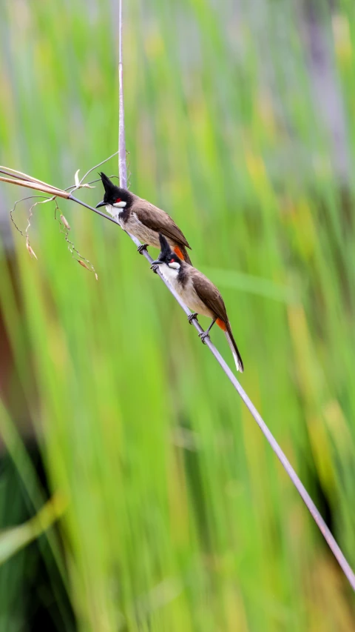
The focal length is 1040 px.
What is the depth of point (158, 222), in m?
1.212
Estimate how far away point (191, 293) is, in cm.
128.6
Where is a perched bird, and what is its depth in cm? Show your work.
Location: (196, 293)
Edges: (159, 235), (243, 369)
Size in the image = sqrt((243 - 159)**2 + (369 - 235)**2) = 158 px
Physical size ~ 19.0 cm
Depth = focal length * physical size / size in the image = 1040 * 19.0 / 158 = 125.1 cm
